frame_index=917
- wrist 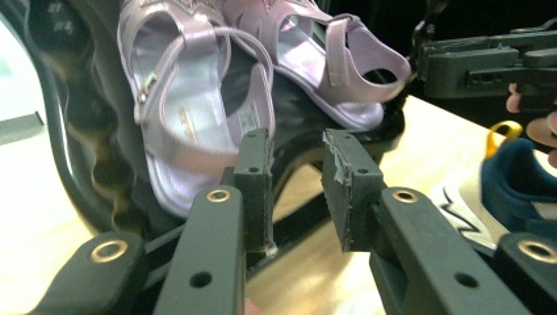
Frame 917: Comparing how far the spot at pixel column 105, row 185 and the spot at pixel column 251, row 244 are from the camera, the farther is the spot at pixel column 105, row 185.
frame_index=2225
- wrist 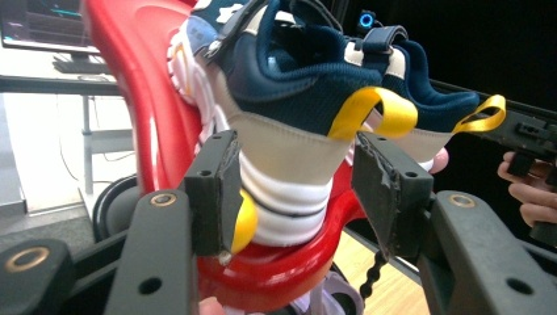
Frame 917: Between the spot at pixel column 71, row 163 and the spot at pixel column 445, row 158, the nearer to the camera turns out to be the spot at pixel column 71, row 163.
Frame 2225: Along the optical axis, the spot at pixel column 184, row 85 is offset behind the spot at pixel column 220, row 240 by 0.119 m.
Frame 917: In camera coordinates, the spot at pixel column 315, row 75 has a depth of 0.244 m.
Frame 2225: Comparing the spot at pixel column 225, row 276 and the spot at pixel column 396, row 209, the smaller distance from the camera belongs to the spot at pixel column 396, row 209.
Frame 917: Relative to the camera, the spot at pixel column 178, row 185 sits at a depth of 0.153 m.
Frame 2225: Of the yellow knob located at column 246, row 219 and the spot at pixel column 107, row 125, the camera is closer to the yellow knob located at column 246, row 219.
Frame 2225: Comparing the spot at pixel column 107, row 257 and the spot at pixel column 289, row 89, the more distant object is the spot at pixel column 289, row 89.
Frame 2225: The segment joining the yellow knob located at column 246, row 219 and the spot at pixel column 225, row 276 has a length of 0.030 m.
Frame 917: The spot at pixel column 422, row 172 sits 0.375 m from the camera.
